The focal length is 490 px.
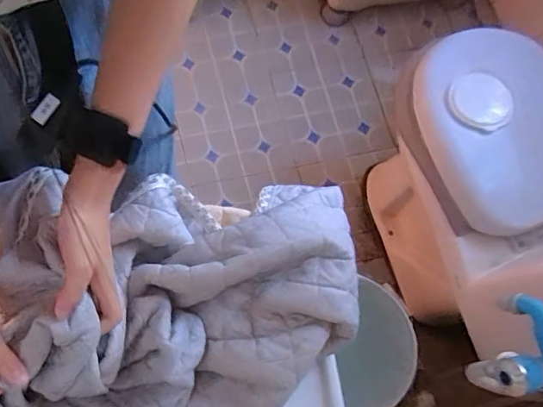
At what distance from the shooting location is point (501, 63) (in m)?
1.117

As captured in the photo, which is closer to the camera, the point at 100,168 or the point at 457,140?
the point at 100,168

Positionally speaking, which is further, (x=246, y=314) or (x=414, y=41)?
(x=414, y=41)

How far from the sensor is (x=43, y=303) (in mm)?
389

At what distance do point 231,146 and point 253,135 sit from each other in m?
0.073

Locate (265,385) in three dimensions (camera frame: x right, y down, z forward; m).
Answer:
(-0.006, 0.169, 0.447)

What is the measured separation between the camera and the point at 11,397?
0.396m

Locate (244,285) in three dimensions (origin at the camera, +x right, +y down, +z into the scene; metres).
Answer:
(-0.027, 0.080, 0.469)

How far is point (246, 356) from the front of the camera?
0.445 meters

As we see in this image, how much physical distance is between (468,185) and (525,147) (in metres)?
0.135

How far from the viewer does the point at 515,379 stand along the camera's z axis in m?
0.530

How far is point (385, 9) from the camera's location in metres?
1.710

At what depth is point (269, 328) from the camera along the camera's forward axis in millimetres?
457

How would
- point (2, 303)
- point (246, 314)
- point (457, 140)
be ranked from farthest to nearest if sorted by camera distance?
point (457, 140) → point (246, 314) → point (2, 303)

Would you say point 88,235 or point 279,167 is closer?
point 88,235

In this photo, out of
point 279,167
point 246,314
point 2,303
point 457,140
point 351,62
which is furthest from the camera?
point 351,62

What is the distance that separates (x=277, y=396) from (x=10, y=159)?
37.9 centimetres

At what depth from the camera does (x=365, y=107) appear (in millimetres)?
1587

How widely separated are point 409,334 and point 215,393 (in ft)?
2.020

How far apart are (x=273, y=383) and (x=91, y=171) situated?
0.819 ft

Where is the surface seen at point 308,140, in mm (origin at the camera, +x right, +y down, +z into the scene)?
(92, -172, 1506)

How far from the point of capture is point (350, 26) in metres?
1.686

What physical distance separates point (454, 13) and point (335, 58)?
1.440ft
